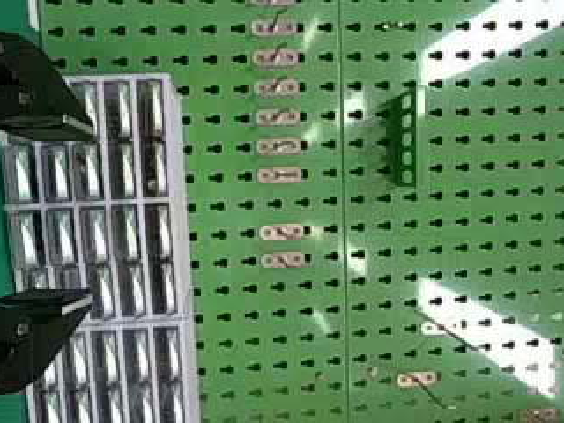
Q: What's the depth to the point at (348, 305) in cm? Answer in a sentence.
A: From the viewpoint of this photo, the point at (348, 305) is 74.2cm away.
Q: Length of the straight line joining the point at (348, 208) and the point at (226, 23) in cm? Answer in a sentence.
A: From the point at (348, 208) to the point at (226, 23) it is 39.7cm.
Q: What's the z-distance of the point at (453, 20) from the camera in cm? Answer in a sentence.
A: The depth of the point at (453, 20) is 72.3cm.
Q: Estimate the distance between the camera and the point at (187, 147). (Unit: cm) Answer in a sentence.
A: Looking through the camera, the point at (187, 147) is about 68.3cm away.
Q: i need the depth for the point at (483, 104)
(Unit: cm) Answer in a sentence.
A: The range from the camera to the point at (483, 104) is 74.5cm.
